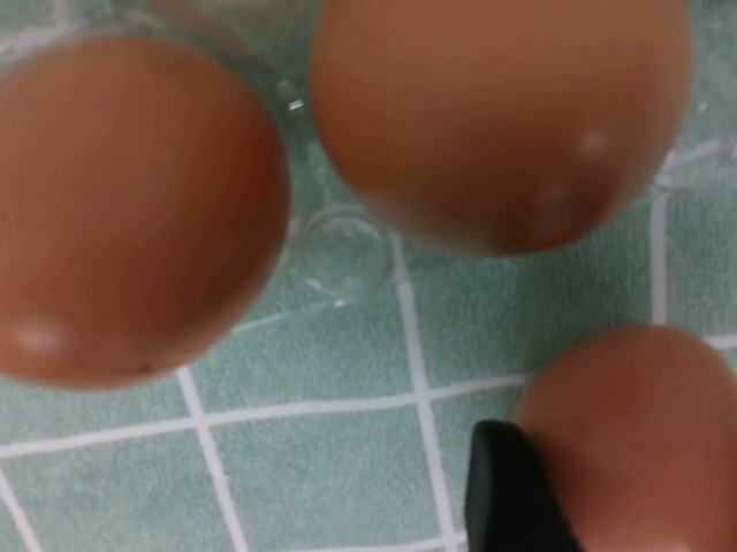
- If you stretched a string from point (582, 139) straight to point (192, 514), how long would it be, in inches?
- 5.4in
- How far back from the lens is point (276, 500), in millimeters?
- 176mm
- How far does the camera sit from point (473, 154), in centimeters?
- 8.9cm
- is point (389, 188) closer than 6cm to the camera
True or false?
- false
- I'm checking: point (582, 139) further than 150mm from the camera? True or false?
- false
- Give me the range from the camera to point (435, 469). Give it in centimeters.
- 17.2cm
